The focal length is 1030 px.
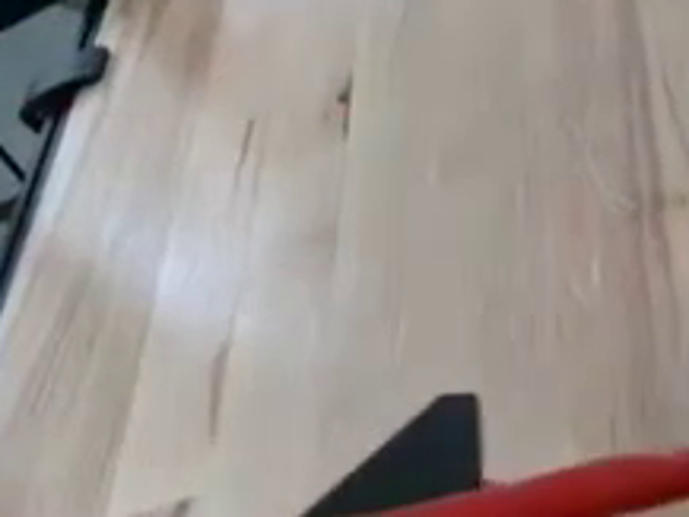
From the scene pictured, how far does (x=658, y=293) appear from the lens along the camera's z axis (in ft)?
0.961

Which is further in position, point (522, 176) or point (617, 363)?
point (522, 176)

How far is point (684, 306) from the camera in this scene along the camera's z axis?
0.286 meters

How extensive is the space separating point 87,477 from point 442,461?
0.330 meters

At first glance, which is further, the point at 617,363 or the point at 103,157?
the point at 103,157

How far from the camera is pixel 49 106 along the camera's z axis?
596mm

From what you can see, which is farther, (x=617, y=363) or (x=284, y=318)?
(x=284, y=318)

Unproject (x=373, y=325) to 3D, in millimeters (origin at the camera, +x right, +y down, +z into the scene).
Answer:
(11, 23, 355)

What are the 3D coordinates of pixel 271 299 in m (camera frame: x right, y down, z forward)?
(-0.025, 0.015, 0.394)

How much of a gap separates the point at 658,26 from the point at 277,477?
20.5cm

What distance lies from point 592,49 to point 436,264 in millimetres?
101

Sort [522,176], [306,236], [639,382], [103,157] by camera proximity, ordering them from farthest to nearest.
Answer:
[103,157]
[306,236]
[522,176]
[639,382]

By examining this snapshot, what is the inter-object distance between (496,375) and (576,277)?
0.130 ft

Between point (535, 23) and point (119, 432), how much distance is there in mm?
222

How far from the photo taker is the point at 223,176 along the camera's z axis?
46.0 cm

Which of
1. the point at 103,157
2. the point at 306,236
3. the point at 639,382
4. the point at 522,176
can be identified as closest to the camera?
the point at 639,382

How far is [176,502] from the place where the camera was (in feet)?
1.178

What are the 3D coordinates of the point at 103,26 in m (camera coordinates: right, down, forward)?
(-0.136, -0.134, 0.623)

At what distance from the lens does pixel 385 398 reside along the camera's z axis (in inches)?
13.05

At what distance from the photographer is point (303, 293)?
0.384 meters

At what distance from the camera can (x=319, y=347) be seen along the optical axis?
0.364 metres

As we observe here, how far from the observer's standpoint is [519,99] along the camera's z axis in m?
0.379
